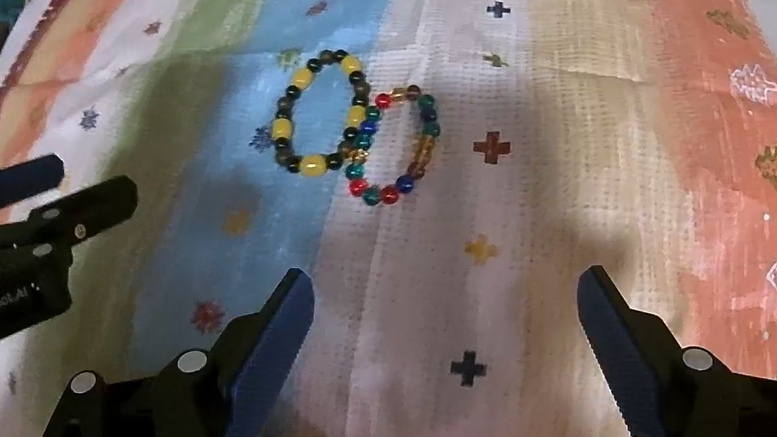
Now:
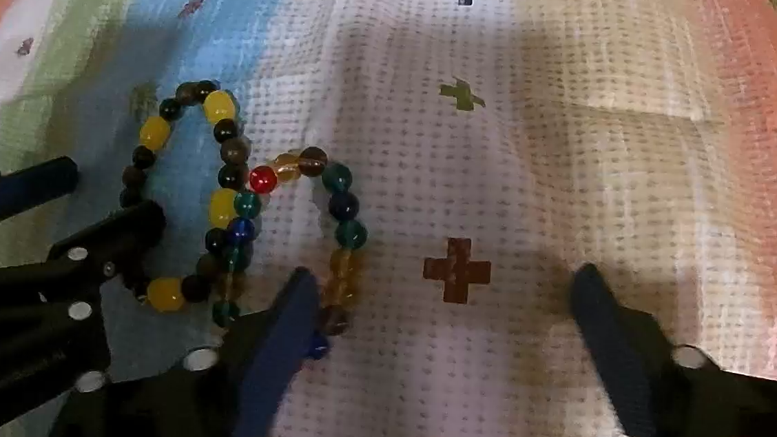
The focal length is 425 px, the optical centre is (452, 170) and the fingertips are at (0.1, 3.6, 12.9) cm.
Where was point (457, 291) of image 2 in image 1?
[491, 159]
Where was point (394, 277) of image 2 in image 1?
[456, 151]
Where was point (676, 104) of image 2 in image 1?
[623, 72]
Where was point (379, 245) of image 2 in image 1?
[448, 136]
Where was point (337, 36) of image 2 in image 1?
[424, 31]
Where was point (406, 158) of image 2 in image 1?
[465, 91]
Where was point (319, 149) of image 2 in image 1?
[416, 86]
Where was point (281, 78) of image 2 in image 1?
[390, 51]
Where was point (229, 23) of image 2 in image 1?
[352, 20]
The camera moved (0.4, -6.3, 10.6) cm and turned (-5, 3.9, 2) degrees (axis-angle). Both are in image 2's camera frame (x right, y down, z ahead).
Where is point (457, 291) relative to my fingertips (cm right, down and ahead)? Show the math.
Match in image 1: (491, 159)
Lens distortion: small
With the camera's turn undone = (491, 159) rotated by (5, -3.9, -2) degrees = (461, 121)
Shift in y = 121 − 291 = -170 px
Pixels from centre = 121 − 170 = -49 px
Depth = (focal length × move down − pixels from centre × move ahead) ÷ shift = (425 × (-6.3) − (-49) × 10.6) ÷ (-170) = (-2677.5 − (-519.4)) ÷ (-170) = -2158.1 ÷ (-170) = 12.7 cm
Right of the camera = (x − centre x) × depth ÷ focal length = (457 − 452) × 12.7 ÷ 425 = 0.1 cm
Down from the camera = (y − centre y) × depth ÷ focal length = (291 − 170) × 12.7 ÷ 425 = 3.6 cm
Offset = (right, down, depth) − fingertips = (0.1, 3.6, 12.7) − (0.1, 3.6, 12.9) = (0.0, 0.0, -0.2) cm
Would the fingertips close on that exact spot? yes
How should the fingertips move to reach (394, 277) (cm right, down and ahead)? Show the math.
Match in image 1: (456, 151)
Lens distortion: small
With the camera's turn undone = (456, 151) rotated by (5, -3.9, -2) degrees = (426, 114)
Shift in y = 114 − 277 = -163 px
Pixels from centre = 114 − 170 = -56 px
Depth = (focal length × move down − pixels from centre × move ahead) ÷ shift = (425 × (-6.3) − (-56) × 10.6) ÷ (-163) = (-2677.5 − (-593.6)) ÷ (-163) = -2083.9 ÷ (-163) = 12.8 cm
Right of the camera = (x − centre x) × depth ÷ focal length = (394 − 452) × 12.8 ÷ 425 = -1.7 cm
Down from the camera = (y − centre y) × depth ÷ focal length = (277 − 170) × 12.8 ÷ 425 = 3.2 cm
Offset = (right, down, depth) − fingertips = (-1.7, 3.2, 12.8) − (0.1, 3.6, 12.9) = (-1.8, -0.4, -0.1) cm
Would the fingertips close on that exact spot? yes
